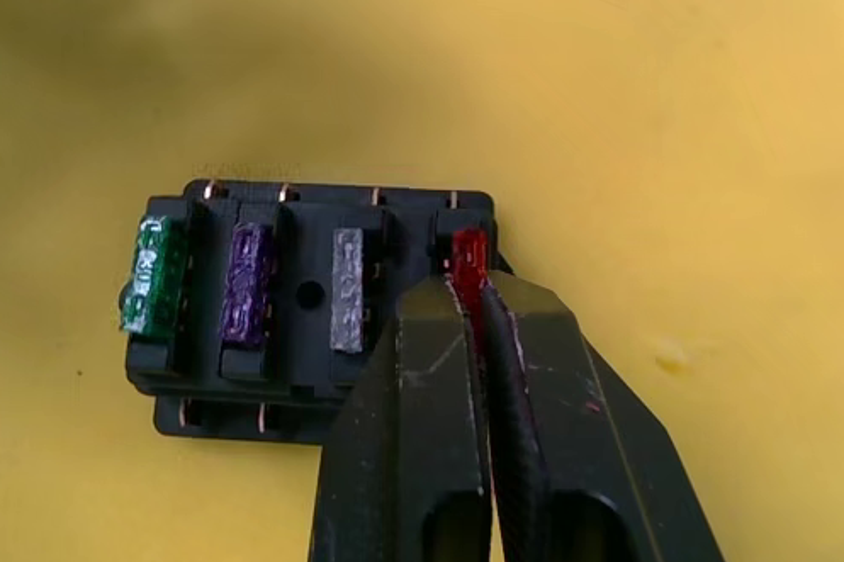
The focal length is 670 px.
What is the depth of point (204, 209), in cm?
13.0
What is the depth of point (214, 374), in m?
0.121
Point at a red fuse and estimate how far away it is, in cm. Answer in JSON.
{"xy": [471, 243], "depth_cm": 11.2}
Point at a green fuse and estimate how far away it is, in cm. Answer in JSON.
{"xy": [150, 303], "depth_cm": 11.8}
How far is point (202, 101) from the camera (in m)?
0.151
